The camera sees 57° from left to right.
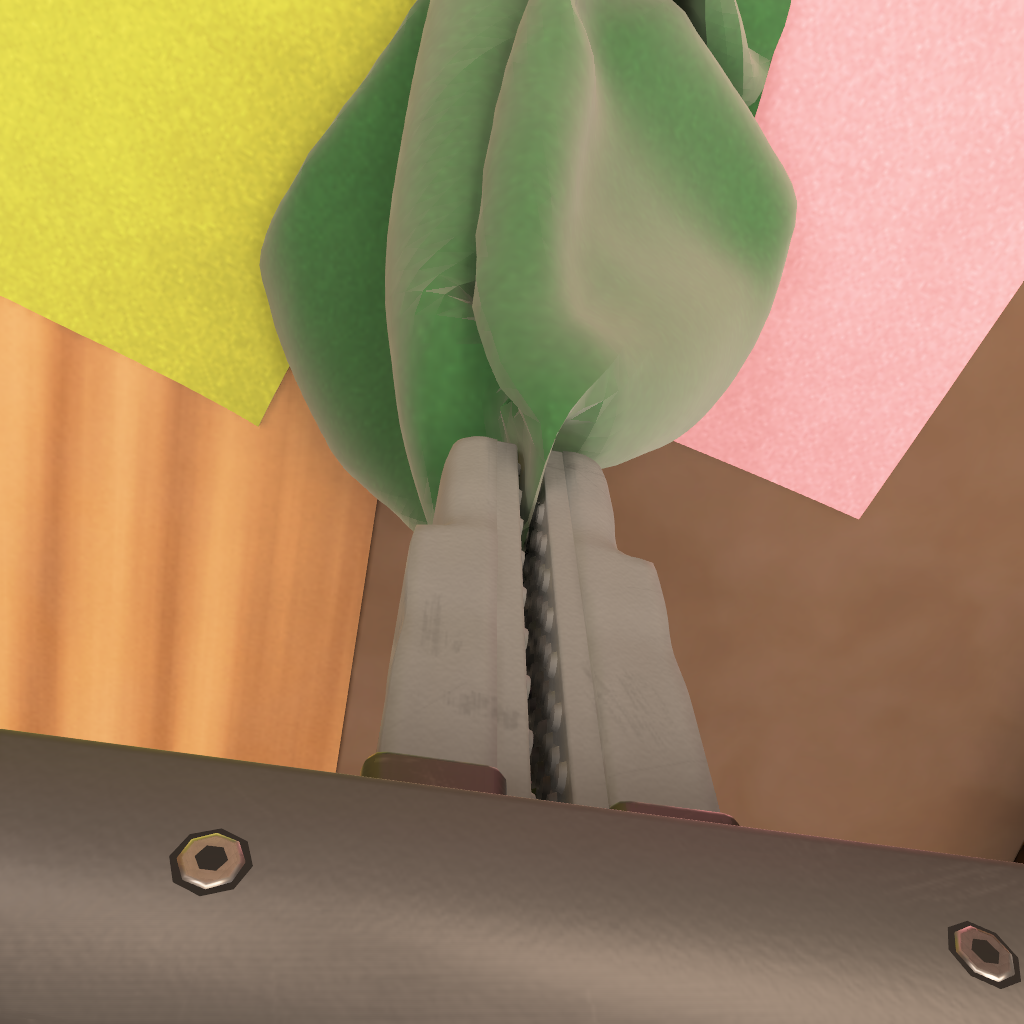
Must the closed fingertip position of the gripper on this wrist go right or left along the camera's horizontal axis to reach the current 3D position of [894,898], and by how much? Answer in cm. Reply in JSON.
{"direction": "right", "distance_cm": 2.6}

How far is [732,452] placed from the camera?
0.31 meters

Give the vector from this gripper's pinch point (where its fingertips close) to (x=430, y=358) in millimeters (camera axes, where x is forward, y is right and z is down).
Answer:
(6, -15, -24)

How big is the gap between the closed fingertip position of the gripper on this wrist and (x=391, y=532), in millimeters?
175

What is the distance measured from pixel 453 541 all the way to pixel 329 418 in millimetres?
156

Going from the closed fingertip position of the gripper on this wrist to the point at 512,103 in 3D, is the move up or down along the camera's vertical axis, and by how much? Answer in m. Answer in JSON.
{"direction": "up", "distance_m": 0.072}

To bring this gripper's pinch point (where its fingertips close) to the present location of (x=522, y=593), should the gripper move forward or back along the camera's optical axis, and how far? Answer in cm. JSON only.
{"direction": "back", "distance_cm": 4.1}

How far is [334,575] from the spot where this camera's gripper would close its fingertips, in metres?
0.19

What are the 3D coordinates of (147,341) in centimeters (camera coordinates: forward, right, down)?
(29.5, -11.4, -5.4)

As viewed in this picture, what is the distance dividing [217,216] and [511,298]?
0.551 ft

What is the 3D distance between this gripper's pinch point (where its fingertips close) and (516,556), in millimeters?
35

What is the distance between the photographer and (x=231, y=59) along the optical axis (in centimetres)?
26.5

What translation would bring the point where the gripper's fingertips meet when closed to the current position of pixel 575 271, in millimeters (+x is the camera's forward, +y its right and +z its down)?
(12, 10, -40)

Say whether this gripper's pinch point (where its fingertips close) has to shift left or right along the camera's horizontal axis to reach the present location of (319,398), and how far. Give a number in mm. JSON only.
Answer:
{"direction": "left", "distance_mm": 55}

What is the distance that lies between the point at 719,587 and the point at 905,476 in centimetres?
7.3

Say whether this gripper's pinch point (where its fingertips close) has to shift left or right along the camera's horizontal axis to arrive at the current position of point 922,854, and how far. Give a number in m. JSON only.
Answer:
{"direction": "right", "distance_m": 0.029}

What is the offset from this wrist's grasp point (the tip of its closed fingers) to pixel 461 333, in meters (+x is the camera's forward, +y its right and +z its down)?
(0.005, -0.009, -0.028)

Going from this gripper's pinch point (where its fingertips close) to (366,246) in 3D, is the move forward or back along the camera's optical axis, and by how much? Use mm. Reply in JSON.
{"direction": "forward", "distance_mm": 104}

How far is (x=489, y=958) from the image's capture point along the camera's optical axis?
55 millimetres

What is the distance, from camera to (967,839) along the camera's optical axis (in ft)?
1.25
